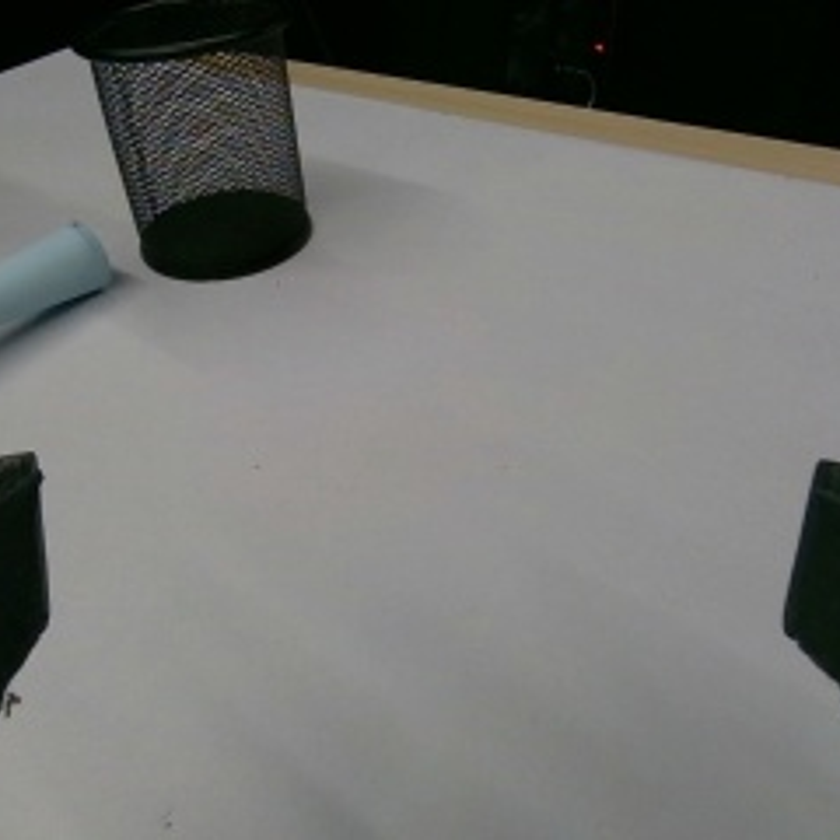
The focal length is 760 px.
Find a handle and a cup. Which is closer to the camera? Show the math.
Handle: pixel (54, 271), depth ≈ 32.1 cm
Cup: pixel (187, 61), depth ≈ 28.1 cm
Compare the depths: 28.1 < 32.1
Closer: cup
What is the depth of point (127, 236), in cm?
38.2
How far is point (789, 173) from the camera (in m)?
0.382
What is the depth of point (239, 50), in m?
0.286
